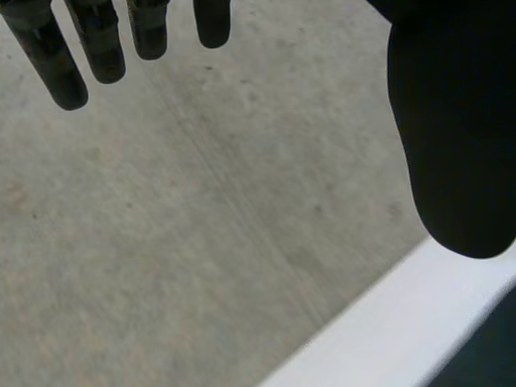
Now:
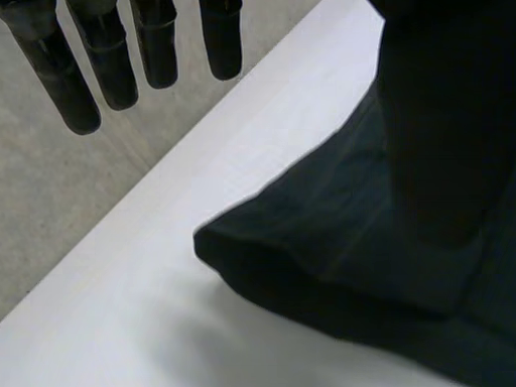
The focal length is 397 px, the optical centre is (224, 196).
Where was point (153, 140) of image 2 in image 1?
[332, 297]
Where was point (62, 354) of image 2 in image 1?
out of view
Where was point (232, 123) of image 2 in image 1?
[422, 307]
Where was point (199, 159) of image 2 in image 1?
[385, 344]
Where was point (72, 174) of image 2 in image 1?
[256, 324]
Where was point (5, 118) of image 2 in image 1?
[211, 271]
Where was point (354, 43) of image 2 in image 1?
out of view
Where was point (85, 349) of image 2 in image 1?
out of view
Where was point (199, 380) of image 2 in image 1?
out of view
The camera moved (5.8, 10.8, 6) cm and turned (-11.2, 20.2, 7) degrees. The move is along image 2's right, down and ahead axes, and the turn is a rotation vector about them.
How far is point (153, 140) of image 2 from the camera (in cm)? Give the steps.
Same point in image 1: (332, 297)
Lens distortion: small
Corrected for the turn = (332, 297) rotated by (11.2, -20.2, -7) degrees = (194, 210)
Disparity in y = 210 - 140 = 70 px
Pixels from centre = 210 - 196 = 14 px
Depth = (focal length * move down - pixels from centre * move ahead) / disparity = (397 * 10.8 - 14 * 6) / 70 = (4287.6 - 84) / 70 = 4203.6 / 70 = 60.1 cm
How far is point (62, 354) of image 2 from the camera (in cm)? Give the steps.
Same point in image 1: out of view, so can't triangulate
Estimated depth: about 30.6 cm
